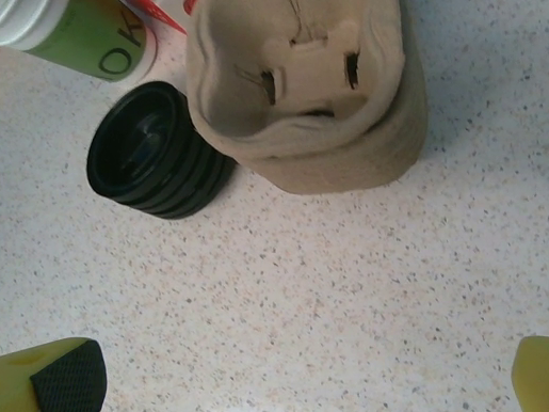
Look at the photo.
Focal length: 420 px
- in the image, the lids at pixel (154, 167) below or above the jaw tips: Above
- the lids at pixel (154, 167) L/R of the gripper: Left
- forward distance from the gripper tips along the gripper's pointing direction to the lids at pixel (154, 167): 0.18m
